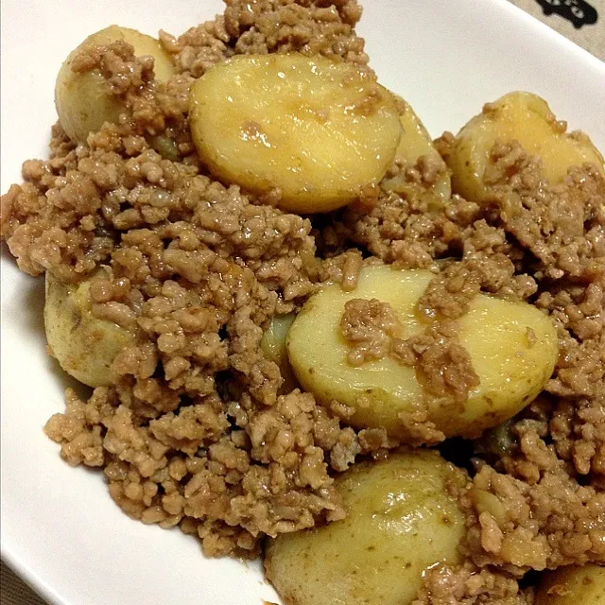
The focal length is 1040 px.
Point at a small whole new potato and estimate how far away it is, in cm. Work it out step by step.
Location: (400, 387)
Endpoints: (286, 345), (553, 366)
Size in the image = √((553 − 286)² + (366 − 345)²) = 268 px
True size ≈ 5.3 cm
Distance from the camera = focal length × true size ÷ size in the image = 1040 × 5.3 ÷ 268 = 20.6 cm
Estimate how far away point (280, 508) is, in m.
0.20
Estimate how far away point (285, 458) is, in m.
0.20
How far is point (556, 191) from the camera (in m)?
0.23
